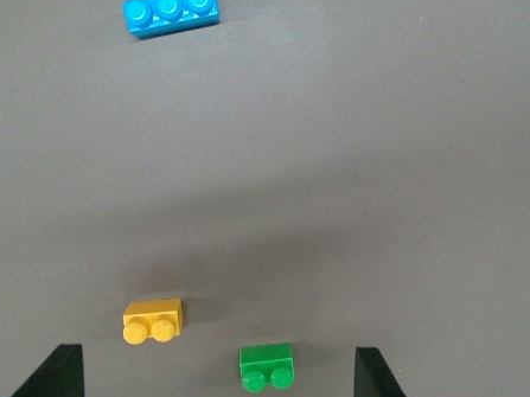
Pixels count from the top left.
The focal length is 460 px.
**check: width of the green brick @ (263, 364) < 2 centimeters?**
No.

**How long is the yellow block @ (149, 319), in cm? Round it. Number only.**
7

**how long is the thing, the green brick @ (263, 364)
I need it in cm. Round it. Number only.**
6

